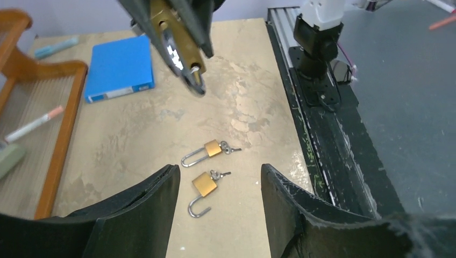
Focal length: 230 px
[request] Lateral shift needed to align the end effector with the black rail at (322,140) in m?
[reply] Approximately 0.19 m right.
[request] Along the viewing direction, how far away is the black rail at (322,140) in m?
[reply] 0.46 m, roughly.
